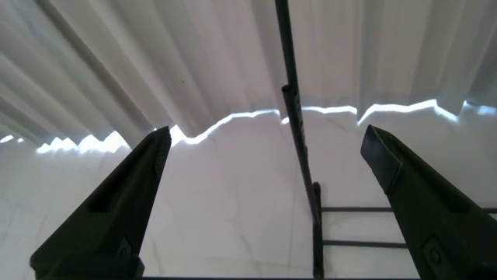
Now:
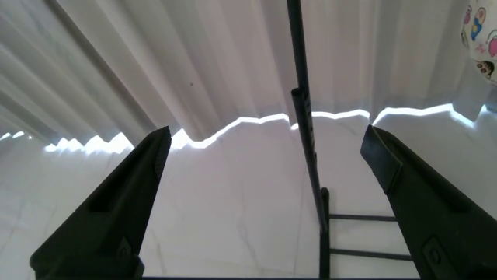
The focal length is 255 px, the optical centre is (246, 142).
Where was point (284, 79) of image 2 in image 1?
[274, 76]
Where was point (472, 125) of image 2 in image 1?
[455, 119]
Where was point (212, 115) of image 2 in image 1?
[204, 111]
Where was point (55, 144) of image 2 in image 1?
[48, 144]
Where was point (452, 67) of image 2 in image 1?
[435, 64]
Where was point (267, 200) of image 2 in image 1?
[261, 195]
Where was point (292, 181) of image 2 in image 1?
[285, 176]
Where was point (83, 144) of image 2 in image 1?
[77, 143]
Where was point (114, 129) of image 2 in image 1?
[108, 128]
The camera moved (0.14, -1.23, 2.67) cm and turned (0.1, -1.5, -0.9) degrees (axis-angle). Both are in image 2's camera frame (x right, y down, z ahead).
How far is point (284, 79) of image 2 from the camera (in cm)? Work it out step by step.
Same point in image 1: (274, 76)
Lens distortion: small
With the camera's turn undone = (274, 76) rotated by (-0.1, 1.5, 0.9) degrees = (282, 77)
Parallax in x = 282 − 284 = -2 px, too small to triangulate
Depth ≈ 112.2 cm
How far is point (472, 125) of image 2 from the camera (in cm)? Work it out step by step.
Same point in image 1: (455, 119)
Lens distortion: small
With the camera's turn undone = (455, 119) rotated by (-0.1, 1.5, 0.9) degrees = (467, 122)
Parallax in x = 467 − 472 = -5 px, too small to triangulate
Depth ≈ 108.6 cm
